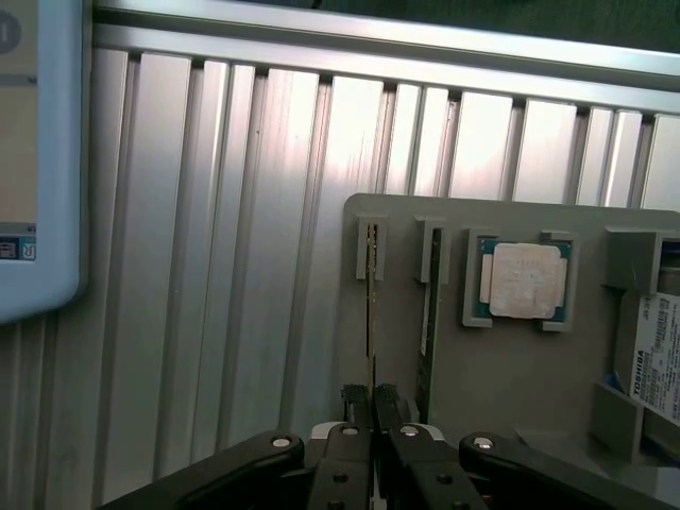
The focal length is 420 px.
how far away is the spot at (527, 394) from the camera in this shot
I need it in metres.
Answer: 0.258m
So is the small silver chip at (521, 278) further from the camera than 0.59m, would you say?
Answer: no
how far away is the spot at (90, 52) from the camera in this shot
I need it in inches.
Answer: 9.7in
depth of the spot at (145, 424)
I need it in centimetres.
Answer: 27.0cm
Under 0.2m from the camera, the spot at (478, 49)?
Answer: no
